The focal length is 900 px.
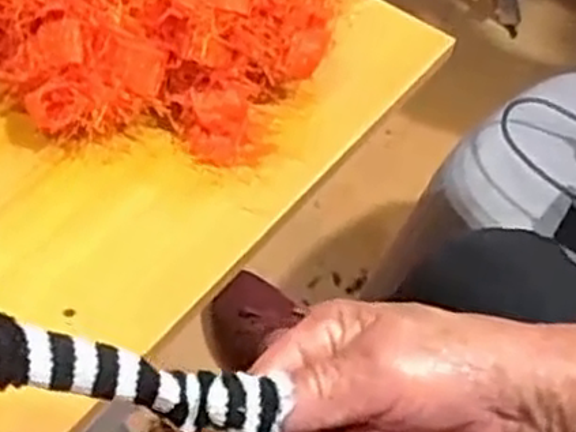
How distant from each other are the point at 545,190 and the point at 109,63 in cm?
41.7

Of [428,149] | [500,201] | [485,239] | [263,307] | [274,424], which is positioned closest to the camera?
[274,424]

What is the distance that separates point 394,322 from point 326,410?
0.136 feet

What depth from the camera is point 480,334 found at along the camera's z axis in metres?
0.343

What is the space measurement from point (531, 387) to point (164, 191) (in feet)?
0.730

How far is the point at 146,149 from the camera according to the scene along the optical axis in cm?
48.4

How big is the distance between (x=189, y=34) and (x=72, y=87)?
0.067m

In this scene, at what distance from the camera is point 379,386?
12.83 inches

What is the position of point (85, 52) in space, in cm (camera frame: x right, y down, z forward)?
(-10.4, -8.4, 45.8)

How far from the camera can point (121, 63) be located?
460mm

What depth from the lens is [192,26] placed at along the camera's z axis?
17.80 inches

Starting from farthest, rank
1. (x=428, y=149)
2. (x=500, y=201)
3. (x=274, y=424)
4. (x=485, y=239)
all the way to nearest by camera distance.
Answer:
1. (x=428, y=149)
2. (x=500, y=201)
3. (x=485, y=239)
4. (x=274, y=424)

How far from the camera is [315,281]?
3.364ft

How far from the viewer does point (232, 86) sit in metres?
0.483

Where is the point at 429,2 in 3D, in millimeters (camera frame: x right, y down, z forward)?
(205, -311, 1328)

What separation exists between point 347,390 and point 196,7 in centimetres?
21.7

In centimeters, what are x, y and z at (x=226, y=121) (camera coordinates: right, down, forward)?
(-3.3, -5.1, 48.6)

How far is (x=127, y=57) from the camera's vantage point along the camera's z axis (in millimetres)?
459

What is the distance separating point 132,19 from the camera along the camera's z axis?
45.7cm

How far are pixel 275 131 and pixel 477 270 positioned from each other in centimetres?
15.4

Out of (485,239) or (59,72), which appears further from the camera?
(485,239)

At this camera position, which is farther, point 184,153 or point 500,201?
point 500,201

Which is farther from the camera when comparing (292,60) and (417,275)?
(417,275)
